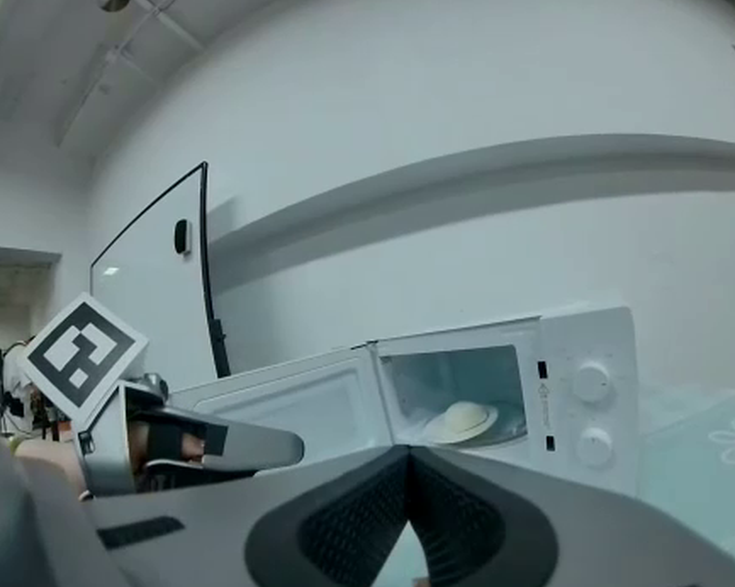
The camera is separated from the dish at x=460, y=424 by 0.412 meters.
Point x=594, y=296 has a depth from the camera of 0.655 meters.
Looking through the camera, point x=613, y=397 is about 0.171 meters away.
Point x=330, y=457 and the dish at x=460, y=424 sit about 0.250 meters from each other.
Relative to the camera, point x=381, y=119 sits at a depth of 0.778 meters.
